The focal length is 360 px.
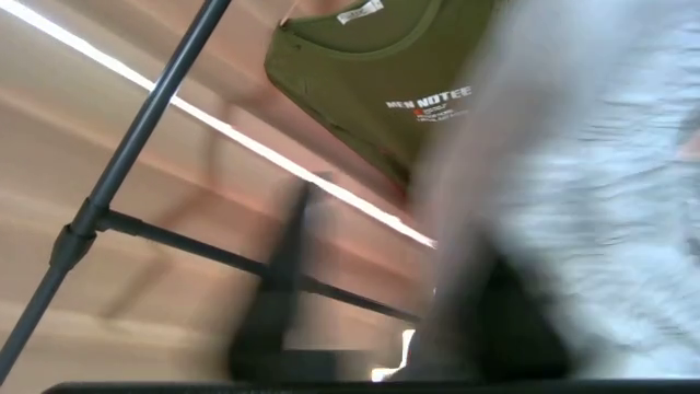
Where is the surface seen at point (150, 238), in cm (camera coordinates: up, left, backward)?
(-5.0, 25.1, -46.0)

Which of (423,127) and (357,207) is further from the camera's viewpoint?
(357,207)

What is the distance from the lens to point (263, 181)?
740mm

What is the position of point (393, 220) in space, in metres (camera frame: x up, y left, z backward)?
(-0.059, -0.133, -0.985)

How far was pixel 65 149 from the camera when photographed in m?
0.54

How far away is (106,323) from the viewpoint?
0.66 metres

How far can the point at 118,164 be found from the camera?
409mm

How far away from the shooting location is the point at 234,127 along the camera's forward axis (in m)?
0.64

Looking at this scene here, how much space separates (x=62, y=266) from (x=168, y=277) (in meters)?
0.30

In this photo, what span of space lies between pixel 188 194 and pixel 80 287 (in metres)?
0.23

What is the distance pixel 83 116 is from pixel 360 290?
2.599 ft

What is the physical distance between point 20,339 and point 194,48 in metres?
0.41

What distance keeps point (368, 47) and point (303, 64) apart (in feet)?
0.41

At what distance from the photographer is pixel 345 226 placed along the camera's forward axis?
919 mm

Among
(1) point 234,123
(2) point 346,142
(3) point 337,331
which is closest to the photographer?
(1) point 234,123

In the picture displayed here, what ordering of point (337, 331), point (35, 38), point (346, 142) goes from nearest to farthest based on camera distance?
1. point (35, 38)
2. point (346, 142)
3. point (337, 331)

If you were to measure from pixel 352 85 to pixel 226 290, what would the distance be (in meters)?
0.53

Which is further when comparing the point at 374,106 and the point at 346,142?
the point at 346,142

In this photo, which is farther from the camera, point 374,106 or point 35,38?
point 374,106

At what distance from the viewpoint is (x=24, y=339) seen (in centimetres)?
43.9

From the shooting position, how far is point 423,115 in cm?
63.6

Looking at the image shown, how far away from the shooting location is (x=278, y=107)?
68.6 cm

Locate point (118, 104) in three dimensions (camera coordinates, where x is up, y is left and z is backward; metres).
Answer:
(0.147, 0.351, -0.552)
